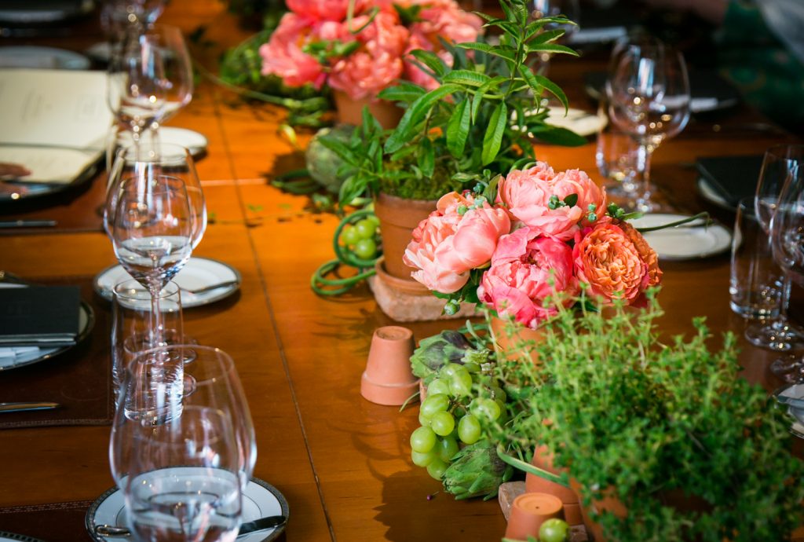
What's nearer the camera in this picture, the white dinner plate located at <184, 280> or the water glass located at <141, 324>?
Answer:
The water glass
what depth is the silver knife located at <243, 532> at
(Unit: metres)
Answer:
1.19 m
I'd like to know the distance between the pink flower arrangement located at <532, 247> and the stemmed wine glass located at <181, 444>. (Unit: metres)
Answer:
0.39 m
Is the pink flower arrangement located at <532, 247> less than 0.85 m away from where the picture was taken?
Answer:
No
